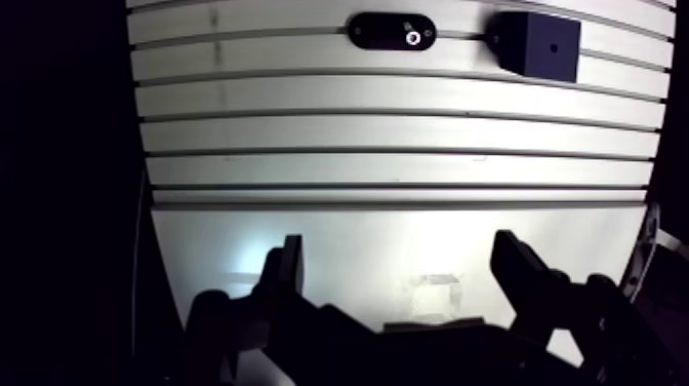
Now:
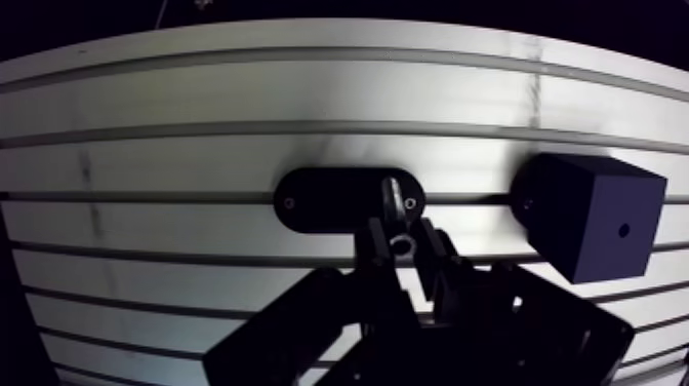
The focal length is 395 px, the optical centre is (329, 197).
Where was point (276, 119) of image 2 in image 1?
out of view
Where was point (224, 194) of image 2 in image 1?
[312, 29]
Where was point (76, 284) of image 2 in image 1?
[191, 105]
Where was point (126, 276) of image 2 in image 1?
[236, 90]
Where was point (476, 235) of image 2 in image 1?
[467, 58]
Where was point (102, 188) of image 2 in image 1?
[226, 29]
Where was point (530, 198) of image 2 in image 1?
[497, 35]
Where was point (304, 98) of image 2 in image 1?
out of view
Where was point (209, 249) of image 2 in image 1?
[301, 64]
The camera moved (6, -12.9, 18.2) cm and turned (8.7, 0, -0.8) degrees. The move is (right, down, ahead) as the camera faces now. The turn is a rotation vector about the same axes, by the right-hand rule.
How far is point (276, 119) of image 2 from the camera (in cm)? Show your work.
In image 1: out of view, so can't triangulate
Depth ≈ 26.1 cm
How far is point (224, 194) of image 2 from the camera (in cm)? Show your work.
In image 1: (312, 29)
Lens distortion: too large to triangulate
Depth ≈ 28.3 cm
